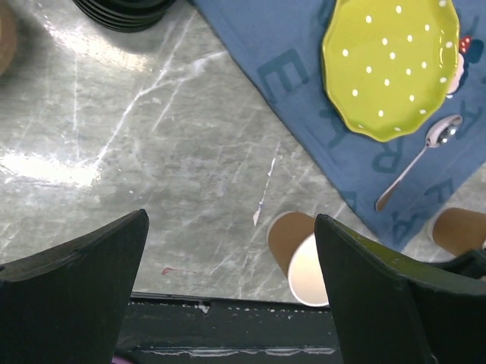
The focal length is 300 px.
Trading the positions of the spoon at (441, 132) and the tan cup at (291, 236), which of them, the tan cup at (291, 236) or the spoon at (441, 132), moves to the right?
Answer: the tan cup
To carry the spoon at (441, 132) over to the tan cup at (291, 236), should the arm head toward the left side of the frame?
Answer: yes
